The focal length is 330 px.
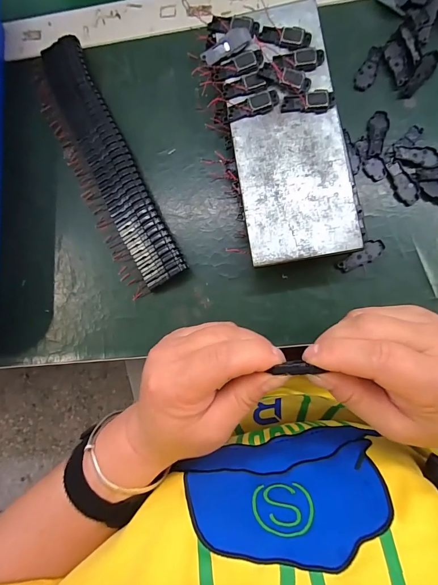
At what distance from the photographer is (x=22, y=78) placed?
0.316 metres

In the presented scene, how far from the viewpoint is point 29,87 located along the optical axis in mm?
315

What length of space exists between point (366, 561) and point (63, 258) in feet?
1.013

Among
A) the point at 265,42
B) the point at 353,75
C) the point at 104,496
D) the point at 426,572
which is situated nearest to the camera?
the point at 426,572

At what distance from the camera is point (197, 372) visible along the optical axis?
17.2cm

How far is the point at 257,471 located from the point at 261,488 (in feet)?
0.040

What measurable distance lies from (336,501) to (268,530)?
0.047m

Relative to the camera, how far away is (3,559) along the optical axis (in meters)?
0.234

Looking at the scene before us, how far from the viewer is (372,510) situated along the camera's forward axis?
0.196 meters

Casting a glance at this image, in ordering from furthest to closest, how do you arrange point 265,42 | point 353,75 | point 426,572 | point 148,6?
point 148,6
point 353,75
point 265,42
point 426,572

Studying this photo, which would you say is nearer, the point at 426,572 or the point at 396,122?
the point at 426,572

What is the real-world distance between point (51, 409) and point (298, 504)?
3.728 feet

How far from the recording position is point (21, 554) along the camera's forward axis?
9.13 inches

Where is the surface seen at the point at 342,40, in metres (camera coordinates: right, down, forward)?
(0.108, -0.220, 0.286)

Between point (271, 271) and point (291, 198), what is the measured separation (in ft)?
0.209

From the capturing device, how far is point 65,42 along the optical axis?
0.986 ft

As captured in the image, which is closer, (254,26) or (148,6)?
(254,26)

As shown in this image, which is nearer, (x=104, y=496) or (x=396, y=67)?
(x=104, y=496)

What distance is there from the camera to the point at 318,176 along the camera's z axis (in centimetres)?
24.1

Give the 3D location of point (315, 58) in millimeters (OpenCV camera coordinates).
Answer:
(72, -174, 244)

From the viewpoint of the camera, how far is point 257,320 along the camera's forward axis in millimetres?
274

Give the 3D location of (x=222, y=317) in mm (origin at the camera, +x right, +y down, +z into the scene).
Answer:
(3, 21, 276)

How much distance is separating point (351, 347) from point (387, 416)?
48mm
